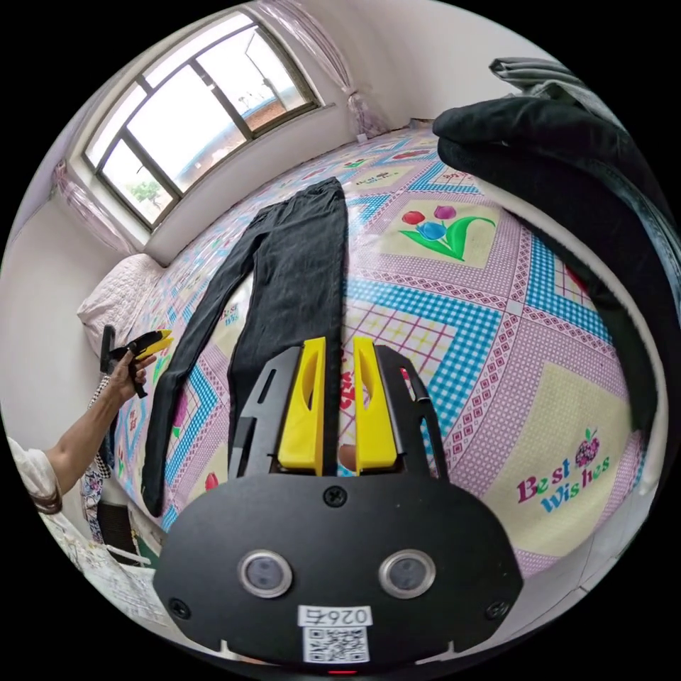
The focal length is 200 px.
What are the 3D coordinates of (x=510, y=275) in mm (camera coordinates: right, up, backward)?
(162, 68, -147)

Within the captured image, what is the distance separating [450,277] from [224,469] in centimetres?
31.6

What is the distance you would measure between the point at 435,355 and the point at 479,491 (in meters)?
0.108

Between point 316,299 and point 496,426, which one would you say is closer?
point 496,426

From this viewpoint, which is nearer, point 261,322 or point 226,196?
point 261,322

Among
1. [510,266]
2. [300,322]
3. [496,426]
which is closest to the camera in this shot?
[496,426]

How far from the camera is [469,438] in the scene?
4.56 inches

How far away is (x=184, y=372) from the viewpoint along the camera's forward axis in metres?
0.297

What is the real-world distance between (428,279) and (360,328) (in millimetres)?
85

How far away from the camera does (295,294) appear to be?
0.861ft

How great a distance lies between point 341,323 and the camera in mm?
206

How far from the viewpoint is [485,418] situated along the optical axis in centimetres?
11.6

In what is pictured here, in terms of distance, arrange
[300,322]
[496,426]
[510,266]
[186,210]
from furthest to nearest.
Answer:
[186,210]
[300,322]
[510,266]
[496,426]

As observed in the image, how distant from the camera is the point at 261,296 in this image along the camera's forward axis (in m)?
0.291

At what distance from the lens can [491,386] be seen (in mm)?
122

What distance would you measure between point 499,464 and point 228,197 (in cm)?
192.2

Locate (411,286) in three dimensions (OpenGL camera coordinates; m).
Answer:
(0.069, 0.059, -0.189)

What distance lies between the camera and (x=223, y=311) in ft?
1.110

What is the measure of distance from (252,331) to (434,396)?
0.767 feet

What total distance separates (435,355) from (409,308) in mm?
52

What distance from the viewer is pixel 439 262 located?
0.617 feet

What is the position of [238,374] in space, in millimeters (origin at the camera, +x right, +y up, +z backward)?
(-128, -34, -230)

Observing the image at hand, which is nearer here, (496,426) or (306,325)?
(496,426)
